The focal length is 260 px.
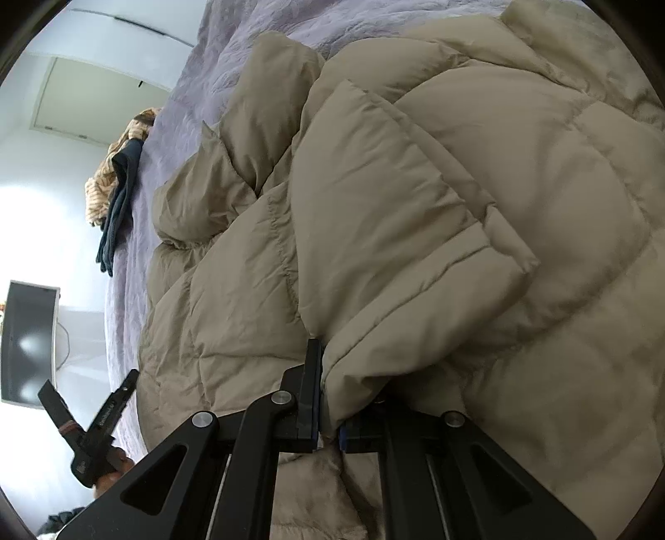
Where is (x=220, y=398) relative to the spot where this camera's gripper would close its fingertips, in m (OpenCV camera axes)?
(-0.063, 0.031, 0.001)

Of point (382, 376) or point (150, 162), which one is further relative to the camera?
point (150, 162)

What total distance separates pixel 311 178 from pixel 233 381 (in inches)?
4.32

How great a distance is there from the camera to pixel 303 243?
4.09 inches

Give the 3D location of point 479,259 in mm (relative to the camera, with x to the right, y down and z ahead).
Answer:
(42, -6, 61)

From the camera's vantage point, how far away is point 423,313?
66mm

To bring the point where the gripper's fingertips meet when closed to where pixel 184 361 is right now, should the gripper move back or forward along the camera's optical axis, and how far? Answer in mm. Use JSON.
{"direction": "forward", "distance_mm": 36}

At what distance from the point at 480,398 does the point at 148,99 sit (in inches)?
96.17

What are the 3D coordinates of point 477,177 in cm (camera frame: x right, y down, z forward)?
(5.6, -3.9, 7.6)

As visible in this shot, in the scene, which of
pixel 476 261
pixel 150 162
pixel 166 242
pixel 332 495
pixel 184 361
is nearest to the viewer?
pixel 476 261

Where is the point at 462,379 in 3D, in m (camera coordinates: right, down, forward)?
(0.048, 0.033, 0.076)

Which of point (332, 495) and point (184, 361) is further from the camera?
point (184, 361)

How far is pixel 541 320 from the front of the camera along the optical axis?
0.059 m

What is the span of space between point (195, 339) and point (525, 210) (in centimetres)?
18.9

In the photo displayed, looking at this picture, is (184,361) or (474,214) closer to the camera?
(474,214)

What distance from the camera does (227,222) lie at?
0.181 meters

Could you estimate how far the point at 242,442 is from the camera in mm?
58

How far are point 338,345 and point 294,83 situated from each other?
15.9 cm

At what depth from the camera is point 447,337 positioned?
0.064m

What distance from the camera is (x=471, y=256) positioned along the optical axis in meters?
0.063

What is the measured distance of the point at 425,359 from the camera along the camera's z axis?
0.220ft

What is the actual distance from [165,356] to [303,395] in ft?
0.539

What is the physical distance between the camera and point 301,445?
6.5 centimetres

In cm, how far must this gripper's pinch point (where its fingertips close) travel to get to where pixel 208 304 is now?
7.9

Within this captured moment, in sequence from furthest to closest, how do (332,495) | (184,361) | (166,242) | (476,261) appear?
(166,242), (184,361), (332,495), (476,261)

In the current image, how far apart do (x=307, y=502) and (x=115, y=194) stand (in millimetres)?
805

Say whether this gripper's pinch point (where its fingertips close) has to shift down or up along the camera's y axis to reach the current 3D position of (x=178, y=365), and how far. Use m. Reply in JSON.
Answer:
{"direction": "down", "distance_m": 0.028}
